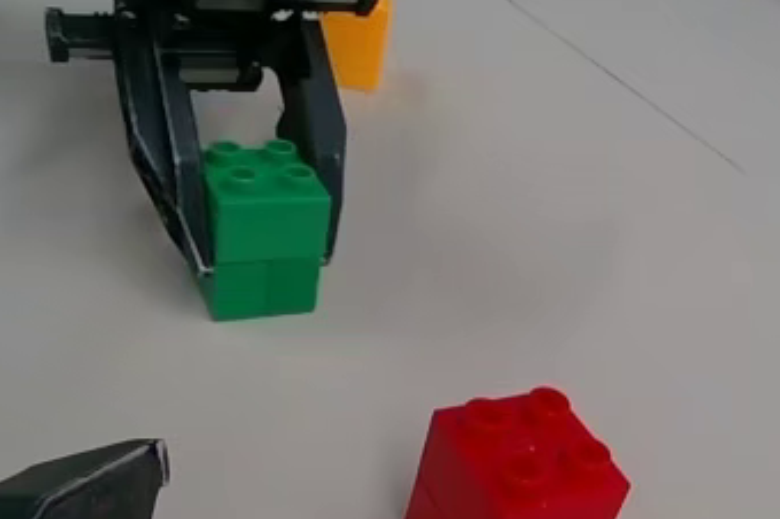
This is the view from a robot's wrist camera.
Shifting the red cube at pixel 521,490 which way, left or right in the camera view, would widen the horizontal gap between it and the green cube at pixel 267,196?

Right

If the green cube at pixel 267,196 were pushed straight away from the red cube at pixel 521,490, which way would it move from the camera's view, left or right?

Left

